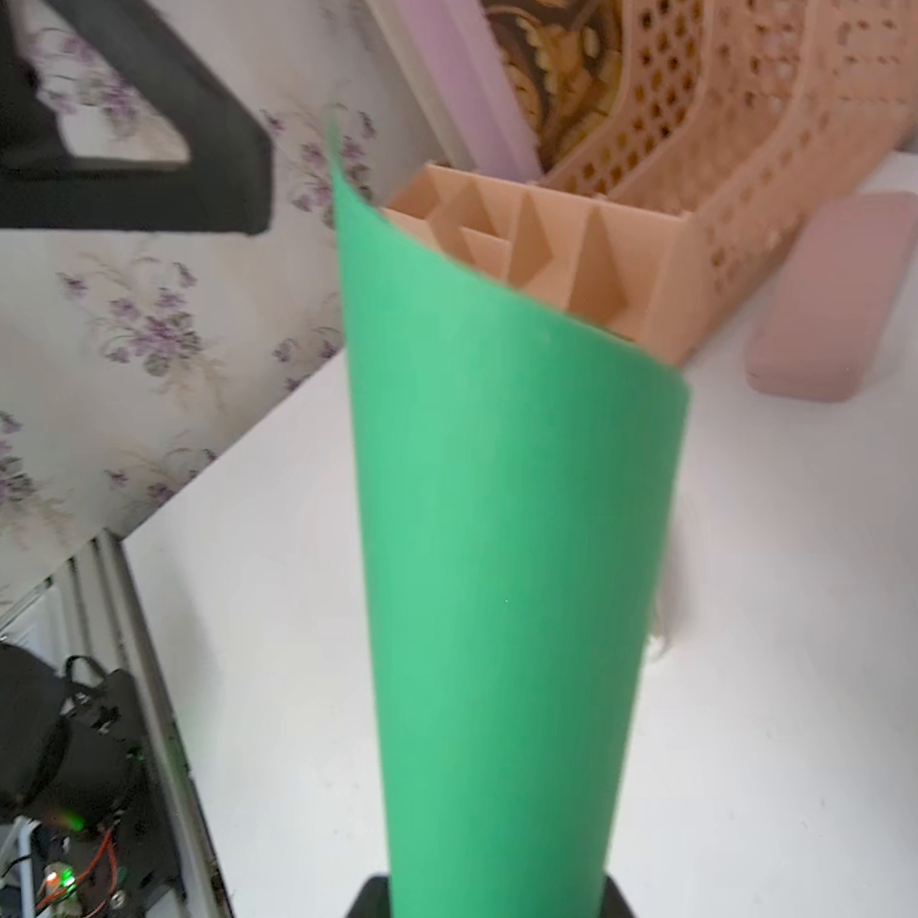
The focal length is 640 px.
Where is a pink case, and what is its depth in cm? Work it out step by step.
Pixel: (814, 342)
Opposite edges: (781, 269), (887, 313)
Apparent size = sqrt((887 - 781)^2 + (313 - 269)^2) = 115 px
True size: about 7.6 cm
Depth = focal length * true size / apparent size = 640 * 7.6 / 115 = 42.3 cm
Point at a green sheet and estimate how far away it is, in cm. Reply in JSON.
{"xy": [516, 417], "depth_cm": 4.9}
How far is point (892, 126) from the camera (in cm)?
49.5
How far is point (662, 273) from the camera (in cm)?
42.3
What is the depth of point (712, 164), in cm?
52.1
